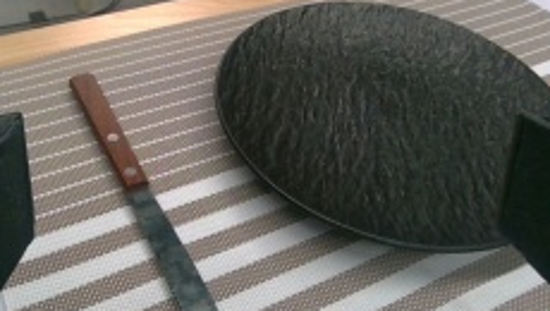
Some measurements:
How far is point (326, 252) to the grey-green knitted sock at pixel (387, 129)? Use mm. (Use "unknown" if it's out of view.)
unknown

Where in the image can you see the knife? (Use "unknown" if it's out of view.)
(151, 223)

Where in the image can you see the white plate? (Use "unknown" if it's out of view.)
unknown

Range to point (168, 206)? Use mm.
Somewhere near 268 mm.

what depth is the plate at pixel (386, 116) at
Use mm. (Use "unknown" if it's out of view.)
Looks like 326 mm.

